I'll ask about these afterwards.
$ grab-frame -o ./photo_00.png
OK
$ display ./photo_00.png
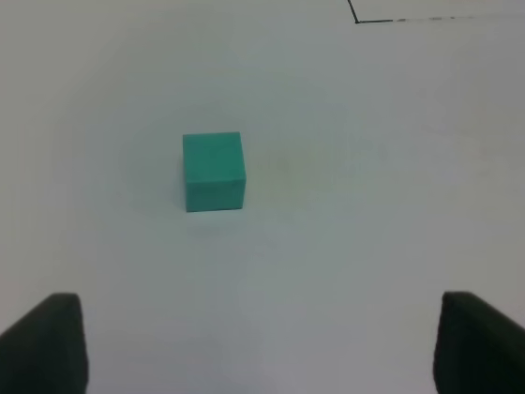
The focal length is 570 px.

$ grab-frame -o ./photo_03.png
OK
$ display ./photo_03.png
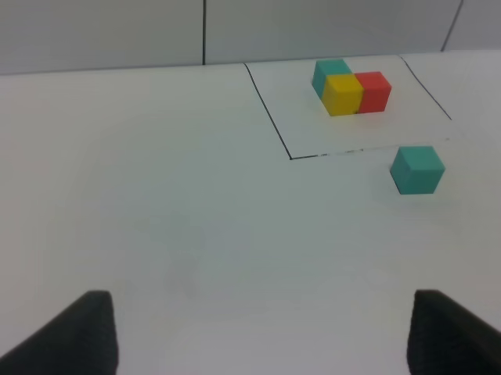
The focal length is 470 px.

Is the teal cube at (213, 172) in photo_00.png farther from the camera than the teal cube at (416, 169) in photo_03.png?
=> No.
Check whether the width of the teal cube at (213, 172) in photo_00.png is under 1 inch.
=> No.
